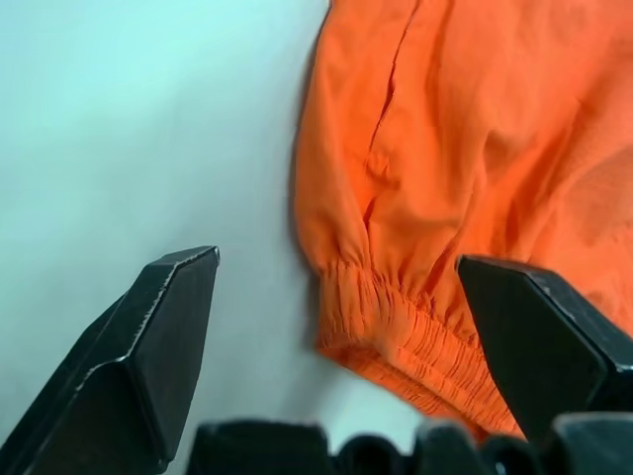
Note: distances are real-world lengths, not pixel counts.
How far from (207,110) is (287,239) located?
50mm

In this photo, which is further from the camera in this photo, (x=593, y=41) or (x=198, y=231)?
(x=593, y=41)

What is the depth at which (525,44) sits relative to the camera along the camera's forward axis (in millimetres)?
150

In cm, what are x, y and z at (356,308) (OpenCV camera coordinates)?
(1.4, 2.3, 12.3)

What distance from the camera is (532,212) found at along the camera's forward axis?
0.509ft

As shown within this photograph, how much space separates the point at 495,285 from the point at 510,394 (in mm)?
22

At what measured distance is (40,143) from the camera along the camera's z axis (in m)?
0.101

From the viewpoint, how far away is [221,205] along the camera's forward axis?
12.6 centimetres

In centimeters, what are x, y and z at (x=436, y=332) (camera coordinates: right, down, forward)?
(4.6, 3.6, 14.3)

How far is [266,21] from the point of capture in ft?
0.427

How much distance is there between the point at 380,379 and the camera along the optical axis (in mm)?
149

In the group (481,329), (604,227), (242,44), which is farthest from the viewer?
(604,227)

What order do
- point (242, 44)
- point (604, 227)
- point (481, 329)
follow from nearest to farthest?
point (481, 329), point (242, 44), point (604, 227)

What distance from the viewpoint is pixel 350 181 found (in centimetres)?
12.7

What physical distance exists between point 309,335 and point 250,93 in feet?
0.290

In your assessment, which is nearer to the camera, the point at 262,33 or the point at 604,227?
the point at 262,33

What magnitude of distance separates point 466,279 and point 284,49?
0.317 feet

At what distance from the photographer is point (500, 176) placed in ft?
0.503

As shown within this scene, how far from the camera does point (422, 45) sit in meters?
0.132

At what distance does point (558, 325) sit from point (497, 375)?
2.3 cm

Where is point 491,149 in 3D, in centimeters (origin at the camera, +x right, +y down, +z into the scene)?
(6.6, -3.2, 14.2)

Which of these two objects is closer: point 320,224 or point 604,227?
point 320,224

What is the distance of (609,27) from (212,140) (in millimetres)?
186
